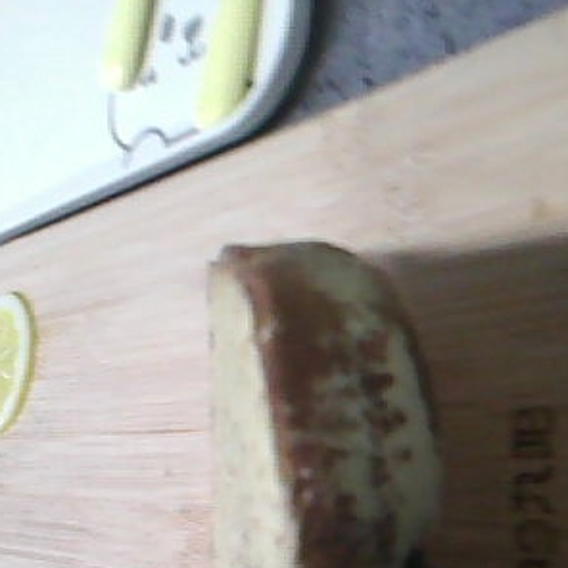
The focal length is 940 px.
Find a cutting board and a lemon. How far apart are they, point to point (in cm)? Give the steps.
Cutting board: at (503, 177), depth ≈ 21.0 cm
Lemon: at (4, 338), depth ≈ 38.3 cm
Difference in the image plane ≈ 17.0 cm
Depth difference = 38.3 − 21.0 = 17.3 cm
Total distance = √(difference in the image plane² + depth difference²) = √(17.0² + 17.3²) = 24.3 cm
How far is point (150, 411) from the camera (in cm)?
30.2
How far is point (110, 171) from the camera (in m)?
0.360
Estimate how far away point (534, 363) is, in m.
0.196
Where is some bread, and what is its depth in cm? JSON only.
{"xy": [329, 474], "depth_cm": 9.1}
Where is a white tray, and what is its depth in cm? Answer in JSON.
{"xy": [8, 133], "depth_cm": 45.8}
